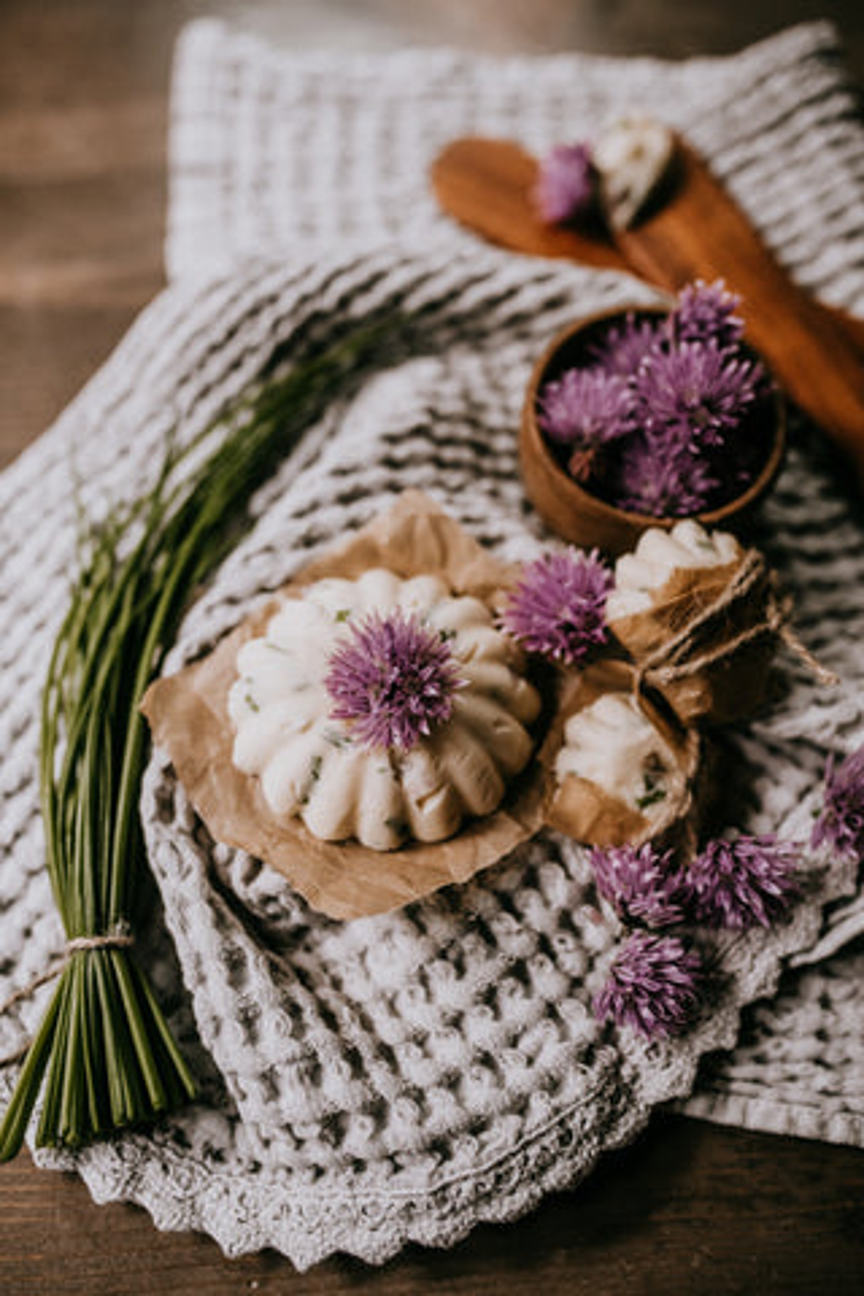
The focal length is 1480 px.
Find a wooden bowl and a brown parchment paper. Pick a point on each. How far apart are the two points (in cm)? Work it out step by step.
Wooden bowl: at (589, 506), depth ≈ 35.8 cm
Brown parchment paper: at (241, 795), depth ≈ 35.2 cm
Gap across the image ≈ 10.9 cm
Depth gap = 35.8 - 35.2 = 0.6 cm
Total distance = √(gap across the image² + depth gap²) = √(10.9² + 0.6²) = 10.9 cm
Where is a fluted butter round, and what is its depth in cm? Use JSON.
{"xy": [330, 743], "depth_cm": 33.8}
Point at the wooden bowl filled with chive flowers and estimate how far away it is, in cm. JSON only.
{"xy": [649, 422], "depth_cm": 35.6}
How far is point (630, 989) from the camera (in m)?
0.340
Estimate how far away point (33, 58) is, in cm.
48.4
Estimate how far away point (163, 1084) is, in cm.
34.4
